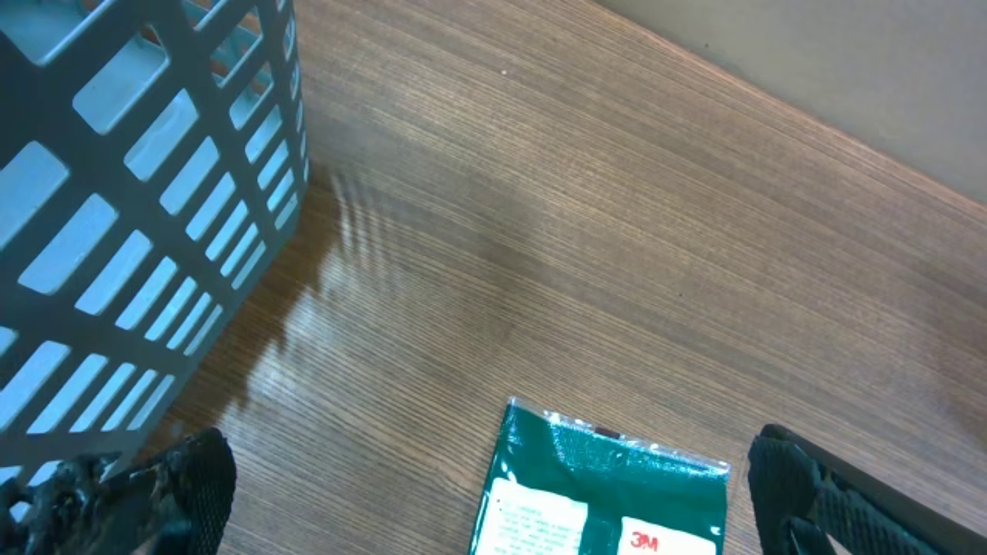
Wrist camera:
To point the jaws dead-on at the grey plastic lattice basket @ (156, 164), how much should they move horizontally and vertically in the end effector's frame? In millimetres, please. 99 mm left, 38 mm up
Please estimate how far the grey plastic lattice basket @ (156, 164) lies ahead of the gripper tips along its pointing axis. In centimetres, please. around 7.5 cm
